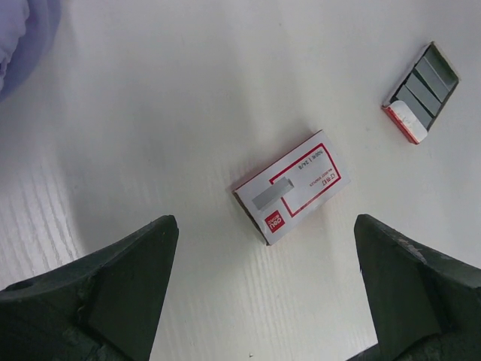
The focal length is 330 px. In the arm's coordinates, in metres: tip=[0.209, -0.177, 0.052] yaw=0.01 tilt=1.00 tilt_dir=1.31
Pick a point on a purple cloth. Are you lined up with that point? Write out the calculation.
Purple cloth: at (0, 31)
Spot straight below the gripper: (236, 217)
Offset right in the picture ~ -0.096 m
Offset up in the picture ~ 0.064 m
Picture right, in the arm's axes = (cos(yaw), sin(yaw)) = (cos(0.01), sin(0.01)) = (1.000, 0.010)
Picture up, in the arm's axes = (-sin(yaw), cos(yaw)) = (-0.010, 1.000)
Move = offset right * picture right + offset up * picture up = -0.096 * (1.000, 0.010) + 0.064 * (-0.010, 1.000) = (-0.097, 0.063) m
Target = tip + move = (0.209, -0.177) + (-0.097, 0.063) = (0.112, -0.114) m
Length of the move = sqrt((-0.097)**2 + 0.063**2) = 0.116 m
Lined up (within 0.02 m)? 0.116 >= 0.02, so no
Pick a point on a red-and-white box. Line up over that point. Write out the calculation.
Red-and-white box: at (303, 180)
Spot straight below the gripper: (236, 217)
Offset right in the picture ~ 0.038 m
Offset up in the picture ~ 0.022 m
Picture right, in the arm's axes = (cos(yaw), sin(yaw)) = (cos(0.01), sin(0.01)) = (1.000, 0.010)
Picture up, in the arm's axes = (-sin(yaw), cos(yaw)) = (-0.010, 1.000)
Move = offset right * picture right + offset up * picture up = 0.038 * (1.000, 0.010) + 0.022 * (-0.010, 1.000) = (0.038, 0.022) m
Target = tip + move = (0.209, -0.177) + (0.038, 0.022) = (0.247, -0.155) m
Length of the move = sqrt(0.038**2 + 0.022**2) = 0.044 m
Lined up already (within 0.02 m)? 0.044 >= 0.02, so no
